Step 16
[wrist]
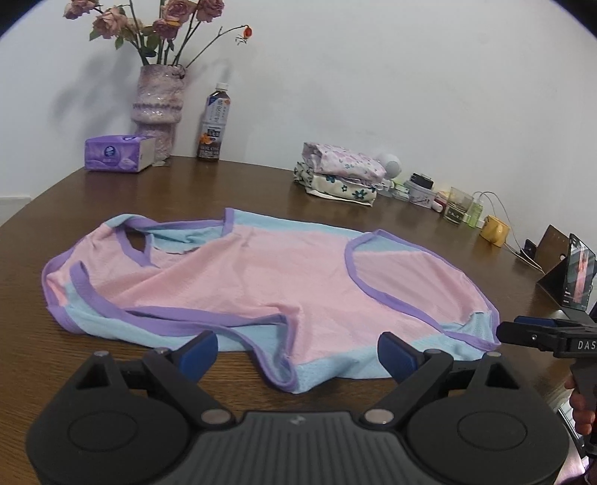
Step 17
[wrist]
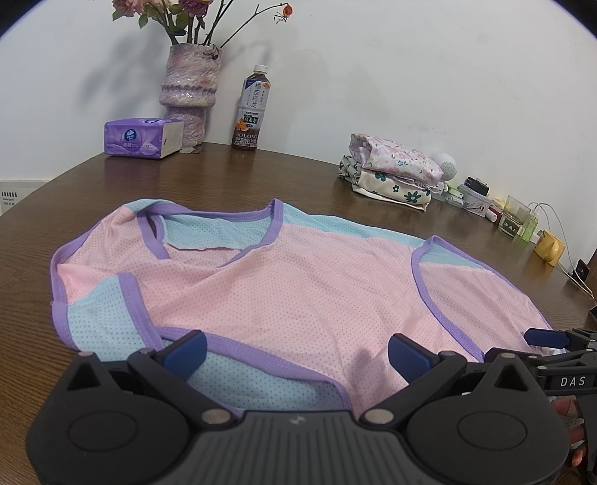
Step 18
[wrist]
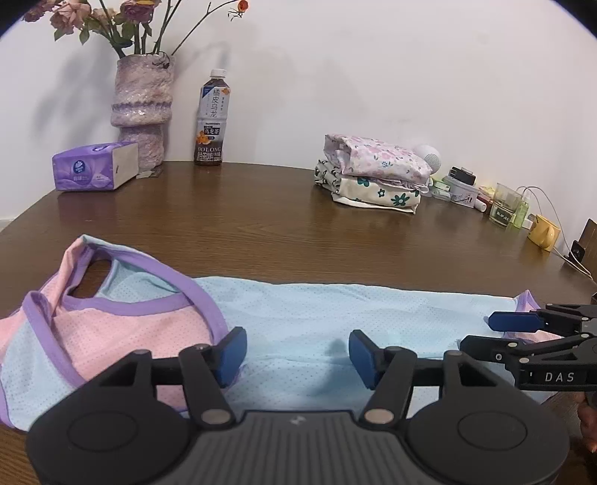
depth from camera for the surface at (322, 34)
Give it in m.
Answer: 0.460
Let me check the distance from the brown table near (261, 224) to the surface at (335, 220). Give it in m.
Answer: 0.107
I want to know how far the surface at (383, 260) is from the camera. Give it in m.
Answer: 0.304
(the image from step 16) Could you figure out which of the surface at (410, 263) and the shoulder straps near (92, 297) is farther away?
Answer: surface at (410, 263)
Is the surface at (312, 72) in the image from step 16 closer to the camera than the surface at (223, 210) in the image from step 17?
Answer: no
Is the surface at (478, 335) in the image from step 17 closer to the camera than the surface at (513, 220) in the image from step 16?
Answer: yes
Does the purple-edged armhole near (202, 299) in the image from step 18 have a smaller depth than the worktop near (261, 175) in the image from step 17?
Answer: yes
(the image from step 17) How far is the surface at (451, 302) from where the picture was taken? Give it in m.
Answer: 0.255
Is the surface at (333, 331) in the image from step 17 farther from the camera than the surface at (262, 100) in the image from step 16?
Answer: no
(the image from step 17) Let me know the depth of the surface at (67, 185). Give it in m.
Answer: 0.285
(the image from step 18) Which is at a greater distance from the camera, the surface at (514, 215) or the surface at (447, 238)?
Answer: surface at (514, 215)
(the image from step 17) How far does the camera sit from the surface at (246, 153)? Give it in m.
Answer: 0.578
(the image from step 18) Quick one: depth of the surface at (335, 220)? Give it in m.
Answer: 0.377
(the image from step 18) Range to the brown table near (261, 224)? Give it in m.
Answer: 0.329
